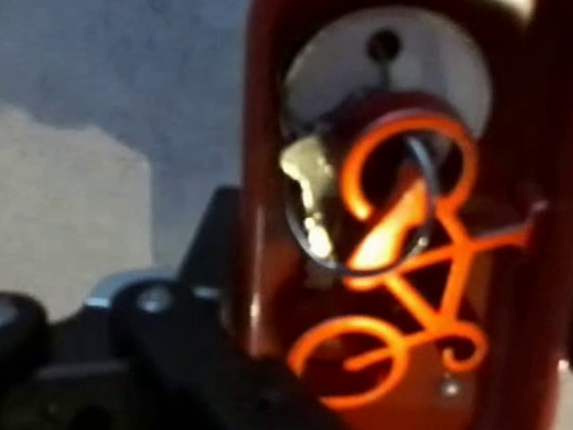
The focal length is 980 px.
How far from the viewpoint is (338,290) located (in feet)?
0.516

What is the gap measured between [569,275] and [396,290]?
2.6 centimetres

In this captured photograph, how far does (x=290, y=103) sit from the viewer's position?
0.468ft

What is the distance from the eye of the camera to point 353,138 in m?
0.138

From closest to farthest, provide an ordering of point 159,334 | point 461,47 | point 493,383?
point 159,334
point 461,47
point 493,383

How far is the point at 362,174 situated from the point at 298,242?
0.016m

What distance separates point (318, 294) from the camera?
0.157 m

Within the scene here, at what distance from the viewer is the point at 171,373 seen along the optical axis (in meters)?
0.105

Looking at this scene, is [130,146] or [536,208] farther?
[130,146]

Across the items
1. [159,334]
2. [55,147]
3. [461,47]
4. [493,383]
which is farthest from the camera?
[55,147]

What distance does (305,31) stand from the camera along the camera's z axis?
0.141 m

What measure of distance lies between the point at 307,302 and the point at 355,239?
1.6 cm

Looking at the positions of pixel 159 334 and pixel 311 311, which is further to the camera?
pixel 311 311

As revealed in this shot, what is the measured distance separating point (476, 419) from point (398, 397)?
15mm

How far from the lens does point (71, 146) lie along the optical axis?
192mm

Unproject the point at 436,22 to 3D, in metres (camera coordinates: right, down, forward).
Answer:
(0.021, -0.028, 0.140)

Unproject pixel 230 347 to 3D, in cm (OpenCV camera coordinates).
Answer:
(-0.6, 1.5, 11.0)

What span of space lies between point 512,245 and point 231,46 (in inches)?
2.51

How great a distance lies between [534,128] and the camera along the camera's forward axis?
15.2 cm

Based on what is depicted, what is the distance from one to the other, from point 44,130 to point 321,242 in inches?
2.75

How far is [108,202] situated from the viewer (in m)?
0.198

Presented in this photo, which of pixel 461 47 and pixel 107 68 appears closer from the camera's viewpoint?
pixel 461 47

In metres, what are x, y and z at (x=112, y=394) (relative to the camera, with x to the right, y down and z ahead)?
(-0.021, 0.021, 0.116)
